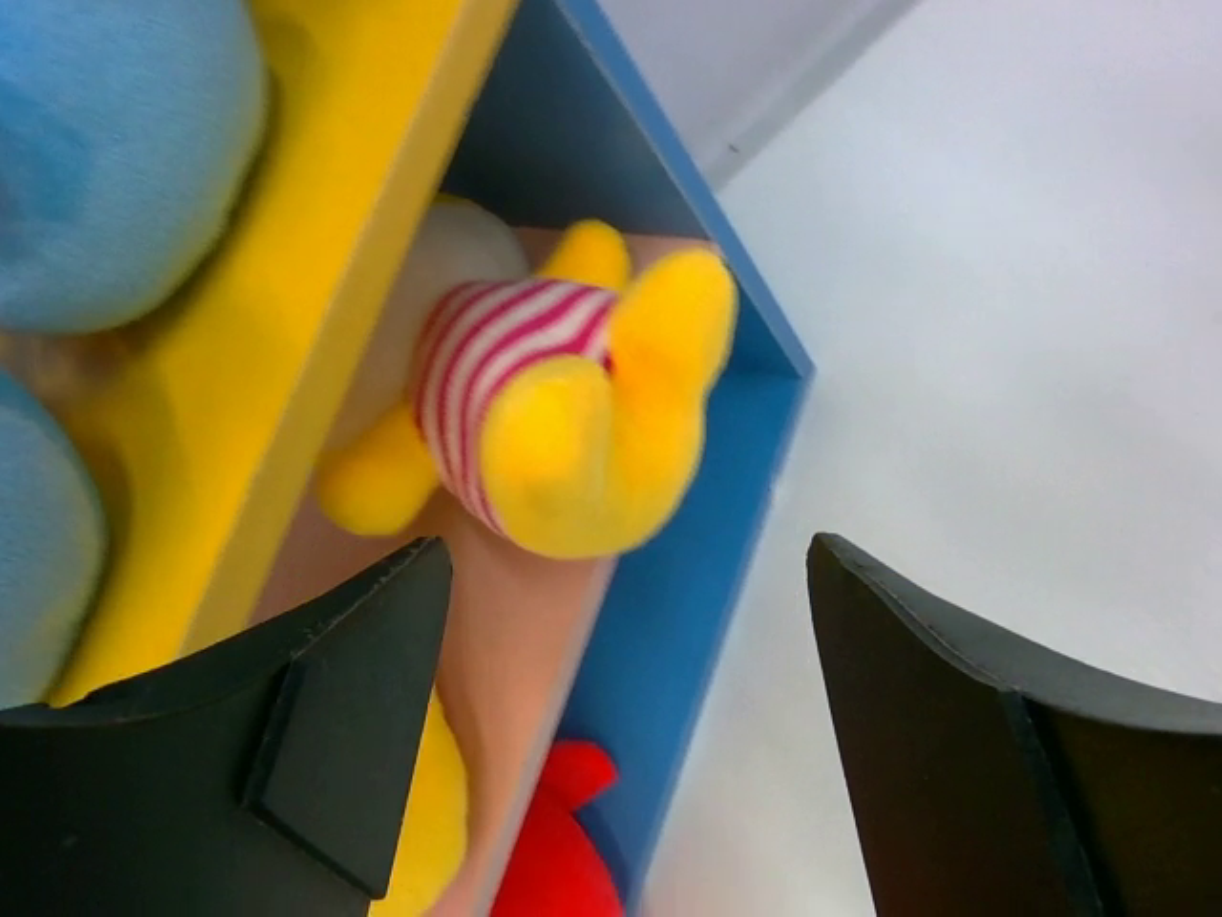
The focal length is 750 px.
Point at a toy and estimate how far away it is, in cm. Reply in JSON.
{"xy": [558, 383], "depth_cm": 17.7}
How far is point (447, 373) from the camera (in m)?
0.21
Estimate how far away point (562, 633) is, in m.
0.25
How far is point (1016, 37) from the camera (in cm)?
40.2
